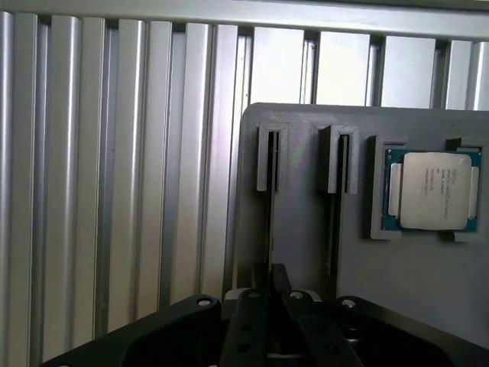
**Give an estimate of the distance between the processor chip near [435, 190] and the grey holder block near [384, 143]. Use a full sentence.**
The estimated distance from the grey holder block near [384, 143] to the processor chip near [435, 190] is 3.8 centimetres.

**What's the grasp width for the processor chip near [435, 190]? Use a full sentence.**
The estimated width of the processor chip near [435, 190] is 3.8 centimetres.

**Please report the distance between the lens and the processor chip near [435, 190]. Use a full sentence.**
The distance between the lens and the processor chip near [435, 190] is 16.1 centimetres.

